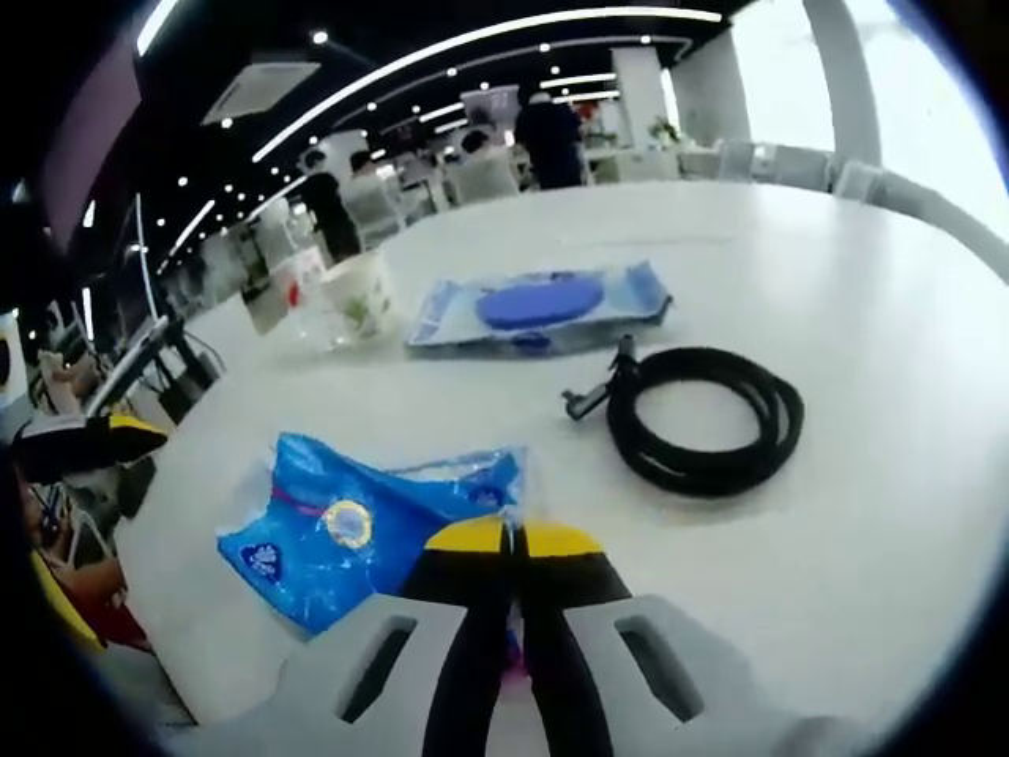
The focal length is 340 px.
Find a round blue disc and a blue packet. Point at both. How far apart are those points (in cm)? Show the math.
Round blue disc: pixel (530, 306), depth ≈ 26.6 cm
Blue packet: pixel (341, 535), depth ≈ 10.9 cm
Difference across the image ≈ 14.3 cm
Depth difference = 26.6 − 10.9 = 15.7 cm
Straight-line distance = √(difference across the image² + depth difference²) = √(14.3² + 15.7²) = 21.2 cm
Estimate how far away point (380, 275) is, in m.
0.28
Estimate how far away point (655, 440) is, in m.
0.13
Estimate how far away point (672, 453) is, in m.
0.13
